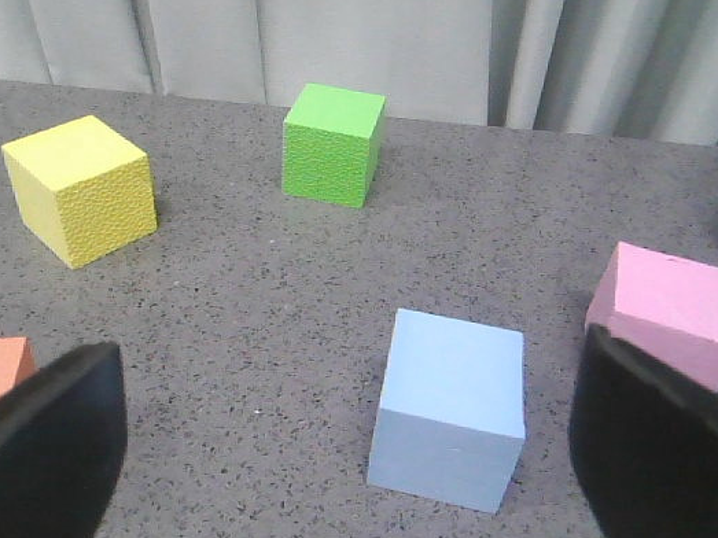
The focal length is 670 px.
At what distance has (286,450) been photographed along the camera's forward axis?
335 mm

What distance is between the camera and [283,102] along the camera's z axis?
1.928ft

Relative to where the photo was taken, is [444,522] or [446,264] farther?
[446,264]

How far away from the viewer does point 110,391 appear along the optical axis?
3.73 inches

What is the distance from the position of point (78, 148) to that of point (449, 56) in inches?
11.91

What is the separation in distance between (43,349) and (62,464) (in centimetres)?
31.6

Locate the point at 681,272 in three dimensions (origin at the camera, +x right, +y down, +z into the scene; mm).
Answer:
(173, 1, 367)

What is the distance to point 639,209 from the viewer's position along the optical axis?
20.17 inches

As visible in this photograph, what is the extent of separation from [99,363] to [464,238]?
15.54 inches

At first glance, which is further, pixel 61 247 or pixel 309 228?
pixel 309 228

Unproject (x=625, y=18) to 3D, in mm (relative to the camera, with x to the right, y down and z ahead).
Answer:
(215, -202, 538)

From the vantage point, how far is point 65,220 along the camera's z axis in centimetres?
38.8

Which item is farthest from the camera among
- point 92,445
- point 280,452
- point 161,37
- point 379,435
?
point 161,37

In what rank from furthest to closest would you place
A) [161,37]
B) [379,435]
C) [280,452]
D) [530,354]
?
[161,37] > [530,354] > [280,452] > [379,435]

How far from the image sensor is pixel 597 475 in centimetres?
9.5

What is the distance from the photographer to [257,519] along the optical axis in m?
0.31

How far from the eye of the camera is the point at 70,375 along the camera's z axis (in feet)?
0.28

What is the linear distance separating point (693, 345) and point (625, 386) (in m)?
0.28

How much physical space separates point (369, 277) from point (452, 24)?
0.23 metres

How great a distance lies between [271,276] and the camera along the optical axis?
42.4 cm

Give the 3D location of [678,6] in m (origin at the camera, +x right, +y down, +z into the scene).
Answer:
(0.273, -0.225, 0.572)

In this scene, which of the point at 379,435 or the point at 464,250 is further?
the point at 464,250

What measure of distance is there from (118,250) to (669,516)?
39.9 centimetres
